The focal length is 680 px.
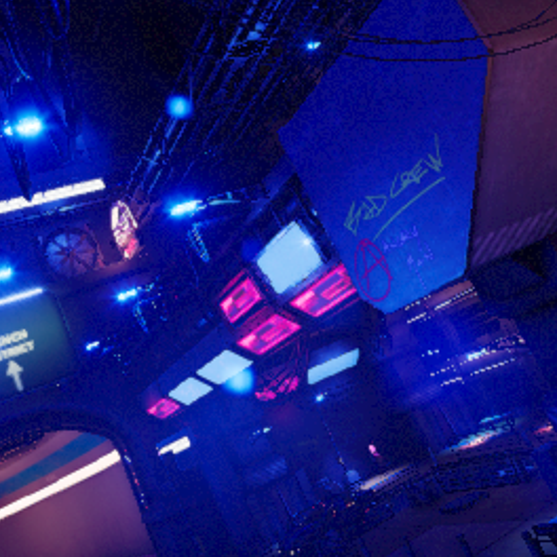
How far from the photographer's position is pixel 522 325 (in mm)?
19076

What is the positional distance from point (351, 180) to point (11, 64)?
33.1 meters

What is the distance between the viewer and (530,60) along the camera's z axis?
565 inches

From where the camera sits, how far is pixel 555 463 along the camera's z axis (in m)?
18.5

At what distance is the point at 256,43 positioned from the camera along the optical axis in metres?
30.2

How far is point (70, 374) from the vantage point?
38.8 meters

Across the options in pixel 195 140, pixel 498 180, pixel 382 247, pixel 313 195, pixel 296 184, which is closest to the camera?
pixel 498 180

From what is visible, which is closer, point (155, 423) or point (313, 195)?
point (313, 195)

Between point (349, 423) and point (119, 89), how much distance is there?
39.4 m

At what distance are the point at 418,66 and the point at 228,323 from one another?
1394cm

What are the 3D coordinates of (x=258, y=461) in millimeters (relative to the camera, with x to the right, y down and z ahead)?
(-1413, 10446, 40472)

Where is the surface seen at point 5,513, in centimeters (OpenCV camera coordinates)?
(-2443, 2062, 5932)

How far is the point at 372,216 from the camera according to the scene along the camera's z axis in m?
17.7

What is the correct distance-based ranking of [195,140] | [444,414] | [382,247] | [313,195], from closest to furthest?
[382,247]
[313,195]
[195,140]
[444,414]

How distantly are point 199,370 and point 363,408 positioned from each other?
64.7 feet

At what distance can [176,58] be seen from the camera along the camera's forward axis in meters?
62.9

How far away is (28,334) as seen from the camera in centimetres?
3848

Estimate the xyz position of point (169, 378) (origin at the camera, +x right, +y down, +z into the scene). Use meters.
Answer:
(-5.71, 4.98, 34.56)

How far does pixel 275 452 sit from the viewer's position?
1743 inches

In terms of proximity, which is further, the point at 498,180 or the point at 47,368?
the point at 47,368

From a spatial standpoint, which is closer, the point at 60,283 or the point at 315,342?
the point at 60,283

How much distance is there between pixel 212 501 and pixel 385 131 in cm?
2938

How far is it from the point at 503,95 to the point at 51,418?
34401 mm
